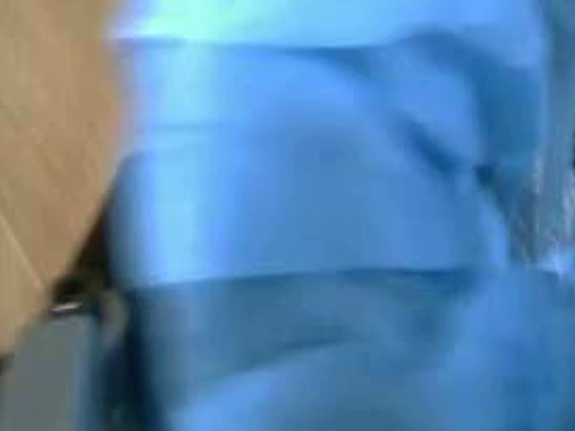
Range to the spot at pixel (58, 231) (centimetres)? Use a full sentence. The distance from the camera to the spot at pixel (58, 231) is 35.6 centimetres.
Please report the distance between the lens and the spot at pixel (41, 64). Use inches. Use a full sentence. The camera sees the spot at pixel (41, 64) at a depth of 14.3 inches.
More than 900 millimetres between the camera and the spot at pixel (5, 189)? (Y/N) N
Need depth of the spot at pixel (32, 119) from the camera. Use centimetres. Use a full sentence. The z-distance from the camera to the spot at pixel (32, 119) is 36.4 centimetres.
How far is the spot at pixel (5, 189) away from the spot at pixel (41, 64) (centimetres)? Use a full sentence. The Euclidean distance from the spot at pixel (5, 189) to the spot at pixel (41, 64) measures 5.1 centimetres.
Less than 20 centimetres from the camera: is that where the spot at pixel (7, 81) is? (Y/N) N
